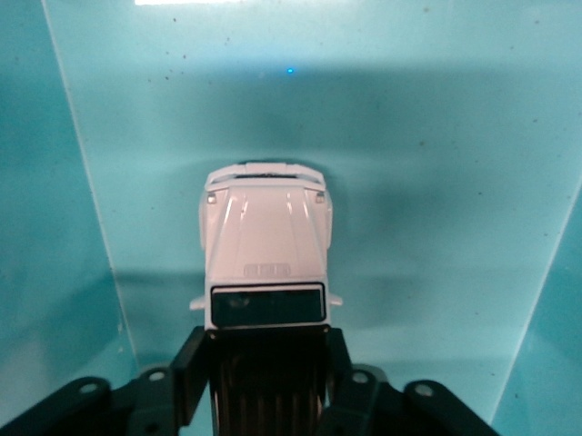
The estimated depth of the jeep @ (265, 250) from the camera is 0.126 m.
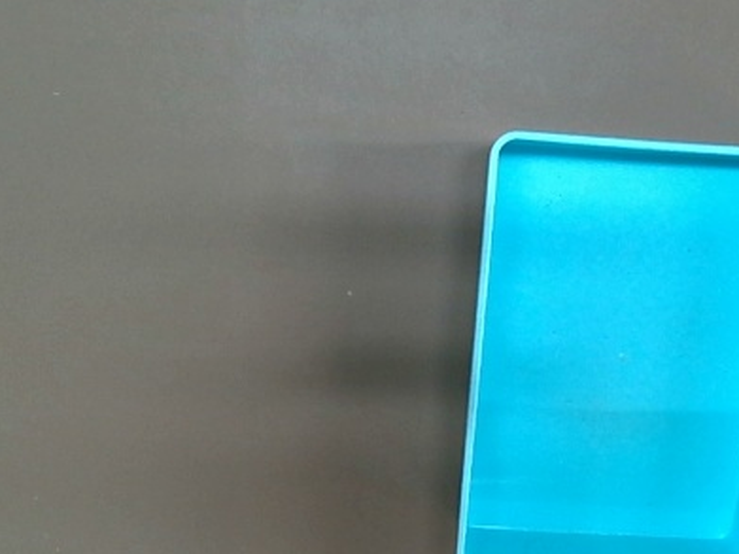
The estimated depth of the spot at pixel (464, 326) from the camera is 0.531 m.
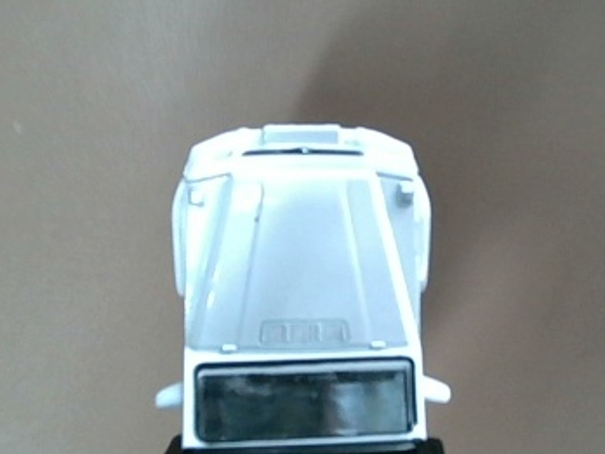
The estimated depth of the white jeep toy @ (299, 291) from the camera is 0.125 m.
